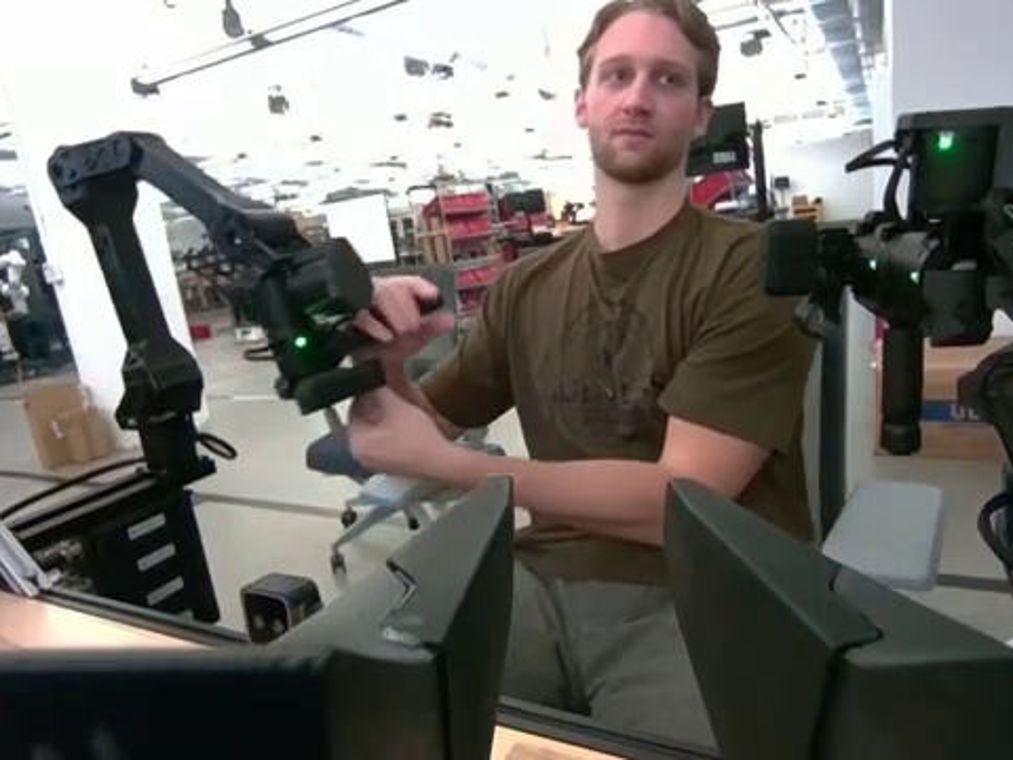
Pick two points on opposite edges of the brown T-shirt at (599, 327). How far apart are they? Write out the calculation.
Actual size ≈ 34.4 cm
Opposite edges: (485, 293), (802, 389)
Size in the image = √((802 - 485)² + (389 - 293)²) = 331 px
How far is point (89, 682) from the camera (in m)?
0.035
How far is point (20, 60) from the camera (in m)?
3.158
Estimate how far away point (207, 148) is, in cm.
417.1
